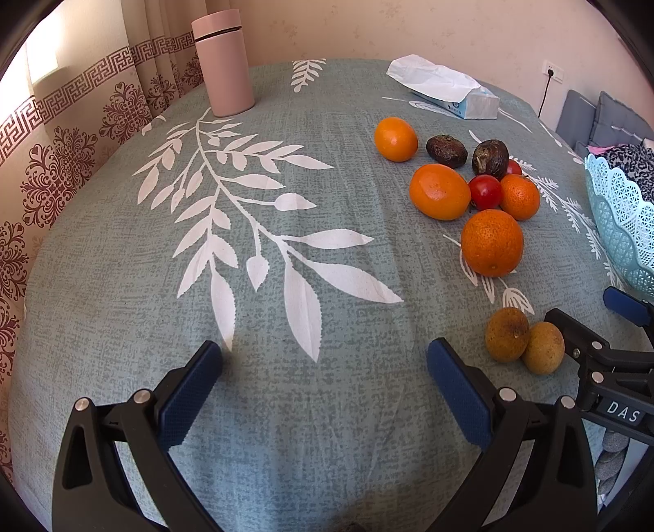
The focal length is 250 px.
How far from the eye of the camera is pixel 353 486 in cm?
7.4

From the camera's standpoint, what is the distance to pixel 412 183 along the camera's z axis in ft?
0.49

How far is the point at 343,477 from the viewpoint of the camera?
0.08m

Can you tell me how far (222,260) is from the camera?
0.14m

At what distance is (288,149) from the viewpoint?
0.21 m

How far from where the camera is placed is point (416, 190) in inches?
5.82

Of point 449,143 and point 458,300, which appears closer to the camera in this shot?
point 458,300

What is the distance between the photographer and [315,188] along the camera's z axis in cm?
17.6

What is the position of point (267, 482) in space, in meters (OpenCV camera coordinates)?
(-0.023, 0.088, 0.075)

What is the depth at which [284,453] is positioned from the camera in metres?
0.08

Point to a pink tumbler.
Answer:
(224, 61)

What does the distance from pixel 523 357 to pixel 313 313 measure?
4.56 inches

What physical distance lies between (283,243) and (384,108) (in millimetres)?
240

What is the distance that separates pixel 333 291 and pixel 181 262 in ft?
0.32

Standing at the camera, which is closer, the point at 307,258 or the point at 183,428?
the point at 183,428

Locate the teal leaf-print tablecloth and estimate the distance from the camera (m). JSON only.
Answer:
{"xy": [286, 409], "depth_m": 0.095}

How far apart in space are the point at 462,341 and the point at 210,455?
133mm

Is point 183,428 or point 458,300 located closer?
point 183,428

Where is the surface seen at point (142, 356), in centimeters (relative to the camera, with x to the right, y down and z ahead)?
(-10.0, 4.7, 10.6)

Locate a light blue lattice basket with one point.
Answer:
(613,213)

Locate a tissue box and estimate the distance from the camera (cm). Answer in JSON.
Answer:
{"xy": [464, 105], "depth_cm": 24.1}
